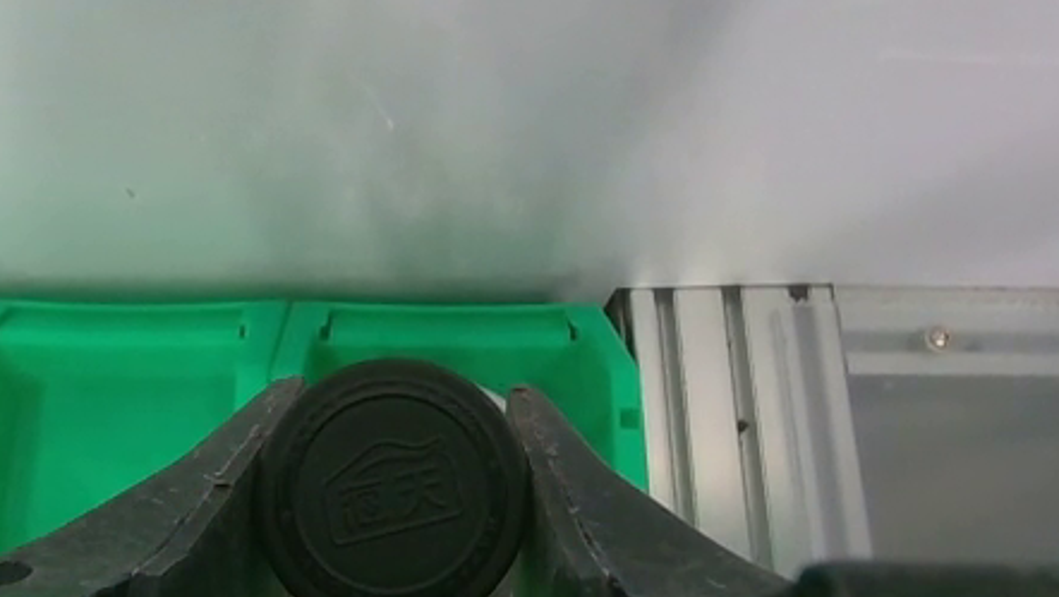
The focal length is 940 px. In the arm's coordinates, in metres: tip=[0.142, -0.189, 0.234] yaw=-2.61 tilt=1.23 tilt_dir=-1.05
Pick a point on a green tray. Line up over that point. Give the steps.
Green tray: pixel (15, 418)
Going straight down, the gripper lands at: (404, 409)
Offset right in the image ≈ -0.155 m
Offset up in the image ≈ 0.045 m
Image right, in the arm's axes = (cos(yaw), sin(yaw)) = (cos(-2.61), sin(-2.61)) = (-0.862, -0.507)
Image up, in the arm's axes = (-sin(yaw), cos(yaw)) = (0.507, -0.862)
Move = offset right * image right + offset up * image up = -0.155 * (-0.862, -0.507) + 0.045 * (0.507, -0.862) = (0.156, 0.040) m
New position = tip + move = (0.142, -0.189) + (0.156, 0.040) = (0.298, -0.149) m
Distance to move = sqrt(0.156^2 + 0.040^2) = 0.161 m
Lined up before moving (within 0.02 m)? 0.161 >= 0.02, so no
